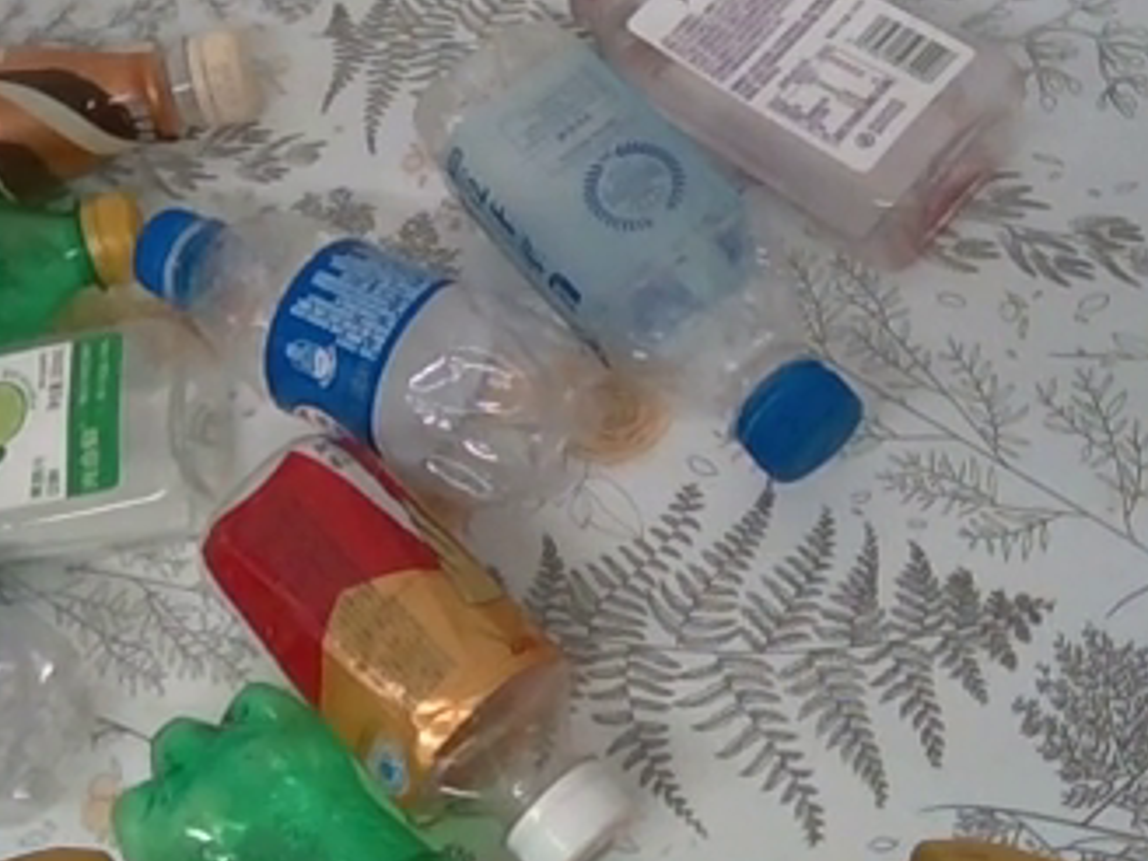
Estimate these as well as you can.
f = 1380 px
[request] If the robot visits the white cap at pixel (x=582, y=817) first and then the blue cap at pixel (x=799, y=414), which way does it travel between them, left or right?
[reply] Right
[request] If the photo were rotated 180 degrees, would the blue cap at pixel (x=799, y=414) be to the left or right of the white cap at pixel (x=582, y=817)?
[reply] Left
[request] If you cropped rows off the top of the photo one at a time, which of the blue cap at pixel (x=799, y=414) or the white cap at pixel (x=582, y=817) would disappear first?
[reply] The blue cap
